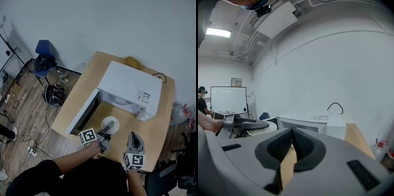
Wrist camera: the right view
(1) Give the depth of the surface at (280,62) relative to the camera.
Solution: 112.9 cm.
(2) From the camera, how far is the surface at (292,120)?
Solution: 32.3 cm.
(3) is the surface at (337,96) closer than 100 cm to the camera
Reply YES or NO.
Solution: YES.
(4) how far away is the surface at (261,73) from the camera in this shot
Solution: 159.9 cm.
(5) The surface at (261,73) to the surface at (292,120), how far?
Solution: 192.1 cm.
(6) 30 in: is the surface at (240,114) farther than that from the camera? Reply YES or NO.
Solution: YES.
